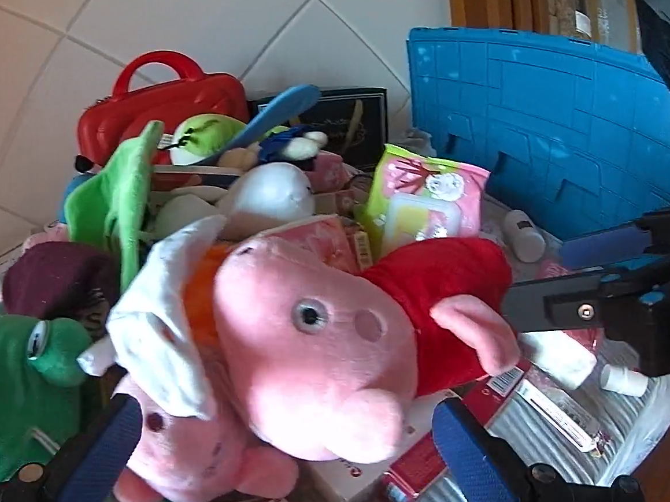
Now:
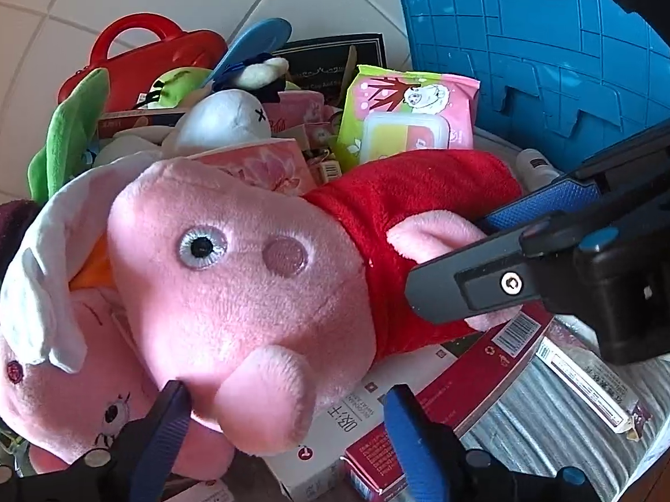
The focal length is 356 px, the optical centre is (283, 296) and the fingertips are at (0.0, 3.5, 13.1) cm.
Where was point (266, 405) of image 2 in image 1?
[374, 433]
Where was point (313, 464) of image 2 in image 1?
[362, 479]
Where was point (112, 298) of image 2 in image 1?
[205, 352]
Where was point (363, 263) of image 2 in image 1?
[415, 331]
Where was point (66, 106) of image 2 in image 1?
[139, 162]
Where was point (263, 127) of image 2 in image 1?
[310, 201]
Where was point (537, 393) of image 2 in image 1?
[519, 422]
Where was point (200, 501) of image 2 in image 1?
out of view
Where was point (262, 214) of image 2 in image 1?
[349, 292]
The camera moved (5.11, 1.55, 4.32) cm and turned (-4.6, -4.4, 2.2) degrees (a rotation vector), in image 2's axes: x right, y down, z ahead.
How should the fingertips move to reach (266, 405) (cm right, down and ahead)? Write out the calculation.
Same point in image 1: (374, 433)
Lens distortion: too large to triangulate
Depth by eye ≈ 9.4 cm
Right of the camera = (x − centre x) × depth / focal length = (266 − 283) × 9.4 / 356 = -0.4 cm
Down from the camera = (y − centre y) × depth / focal length = (405 − 296) × 9.4 / 356 = 2.9 cm
Offset = (right, down, depth) − fingertips = (-0.4, 2.9, 9.4) − (0.0, 3.5, 13.1) = (-0.4, -0.6, -3.7) cm
Is that point where the fingertips would close? maybe
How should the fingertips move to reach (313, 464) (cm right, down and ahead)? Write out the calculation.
Same point in image 1: (362, 479)
Lens distortion: too large to triangulate
Depth by eye ≈ 14.3 cm
Right of the camera ≈ 1.3 cm
Down from the camera ≈ 7.3 cm
Offset = (right, down, depth) − fingertips = (1.3, 7.3, 14.3) − (0.0, 3.5, 13.1) = (1.3, 3.8, 1.2) cm
Is that point where the fingertips would close? no
